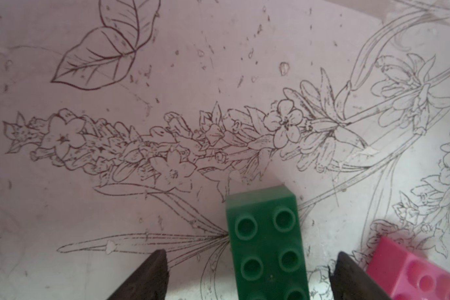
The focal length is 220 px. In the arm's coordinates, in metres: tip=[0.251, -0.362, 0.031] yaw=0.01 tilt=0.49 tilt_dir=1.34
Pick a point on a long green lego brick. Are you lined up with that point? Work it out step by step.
Long green lego brick: at (269, 263)
Where the gripper would land: (252, 264)
Gap right in the picture ≈ 0.008 m
Gap up in the picture ≈ 0.000 m
Picture right, in the arm's axes = (cos(yaw), sin(yaw)) = (cos(0.01), sin(0.01)) = (1.000, 0.010)
Picture up, in the arm's axes = (-sin(yaw), cos(yaw)) = (-0.010, 1.000)
Move = gap right × picture right + gap up × picture up = 0.008 × (1.000, 0.010) + 0.000 × (-0.010, 1.000) = (0.008, 0.000) m
Goal = tip + move = (0.251, -0.362) + (0.008, 0.000) = (0.259, -0.362) m
Distance to move = √(0.008² + 0.000²) = 0.008 m
Lined up (within 0.02 m)? 0.008 < 0.02, so yes
